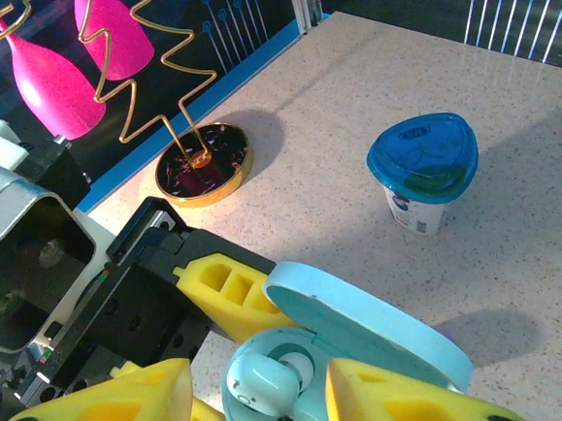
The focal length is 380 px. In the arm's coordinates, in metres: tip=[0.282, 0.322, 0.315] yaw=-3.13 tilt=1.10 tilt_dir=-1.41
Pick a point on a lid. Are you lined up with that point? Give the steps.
Lid: pixel (422, 159)
Going straight down, the gripper lands at: (274, 392)
Error right in the picture ≈ 0.107 m
Error up in the picture ≈ 0.240 m
Picture right, in the arm's axes = (cos(yaw), sin(yaw)) = (cos(-3.13), sin(-3.13)) = (-1.000, -0.012)
Picture up, in the arm's axes = (-sin(yaw), cos(yaw)) = (0.012, -1.000)
Move = error right × picture right + error up × picture up = 0.107 × (-1.000, -0.012) + 0.240 × (0.012, -1.000) = (-0.104, -0.241) m
Goal = tip + move = (0.282, 0.322) + (-0.104, -0.241) = (0.178, 0.081) m
Distance to move = √((-0.104)² + (-0.241)²) = 0.262 m
Lined up (within 0.02 m)? 0.262 ≥ 0.02, so no
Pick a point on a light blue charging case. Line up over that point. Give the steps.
Light blue charging case: pixel (332, 337)
Going straight down, the gripper lands at: (274, 392)
Error right in the picture ≈ 0.017 m
Error up in the picture ≈ 0.019 m
Picture right, in the arm's axes = (cos(yaw), sin(yaw)) = (cos(-3.13), sin(-3.13)) = (-1.000, -0.012)
Picture up, in the arm's axes = (-sin(yaw), cos(yaw)) = (0.012, -1.000)
Move = error right × picture right + error up × picture up = 0.017 × (-1.000, -0.012) + 0.019 × (0.012, -1.000) = (-0.017, -0.019) m
Goal = tip + move = (0.282, 0.322) + (-0.017, -0.019) = (0.265, 0.303) m
Distance to move = √((-0.017)² + (-0.019)²) = 0.025 m
Lined up already (within 0.02 m)? 0.025 ≥ 0.02, so no
